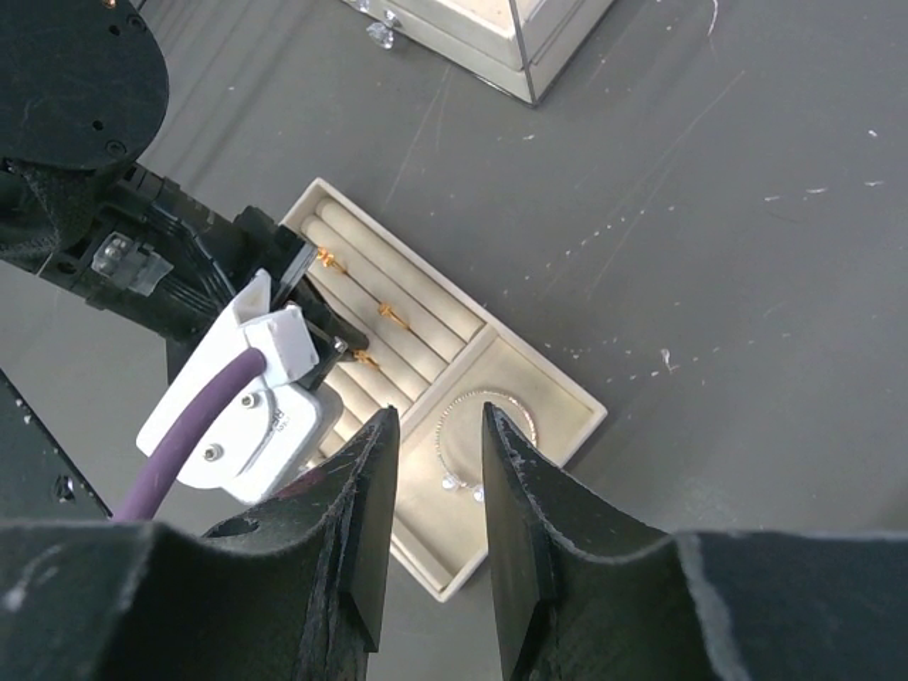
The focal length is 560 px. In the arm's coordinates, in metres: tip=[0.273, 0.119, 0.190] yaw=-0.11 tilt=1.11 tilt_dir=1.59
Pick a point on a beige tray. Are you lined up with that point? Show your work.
Beige tray: at (456, 351)
Spot straight below the gripper: (520, 447)
Offset right in the image ≈ -0.035 m
Offset up in the image ≈ 0.055 m
Image right, in the arm's axes = (cos(yaw), sin(yaw)) = (cos(-0.11), sin(-0.11)) = (0.994, -0.110)
Image up, in the arm's axes = (-sin(yaw), cos(yaw)) = (0.110, 0.994)
Move = offset right × image right + offset up × image up = -0.035 × (0.994, -0.110) + 0.055 × (0.110, 0.994) = (-0.029, 0.059) m
Target = tip + move = (0.273, 0.119) + (-0.029, 0.059) = (0.244, 0.178) m
Length of the move = √((-0.029)² + 0.059²) = 0.066 m
Lined up (within 0.02 m)? 0.066 ≥ 0.02, so no
